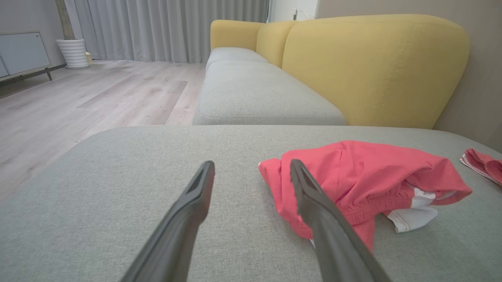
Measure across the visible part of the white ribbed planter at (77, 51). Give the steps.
Actual size ≈ 28.4 cm
Edge pixels: (63, 55), (85, 50)
Size in pixels = √((85 - 63)² + (55 - 50)²) = 23 px
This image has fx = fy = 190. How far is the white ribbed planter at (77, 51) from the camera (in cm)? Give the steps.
Distance from the camera = focal length × actual size / size in pixels = 190 × 28.4 / 23 = 234.6 cm
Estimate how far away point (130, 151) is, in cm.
34.9
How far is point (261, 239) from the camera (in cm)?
21.5
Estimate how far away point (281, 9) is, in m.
2.495
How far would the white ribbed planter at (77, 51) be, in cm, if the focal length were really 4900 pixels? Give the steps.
Distance from the camera = focal length × actual size / size in pixels = 4900 × 28.4 / 23 = 6050.4 cm
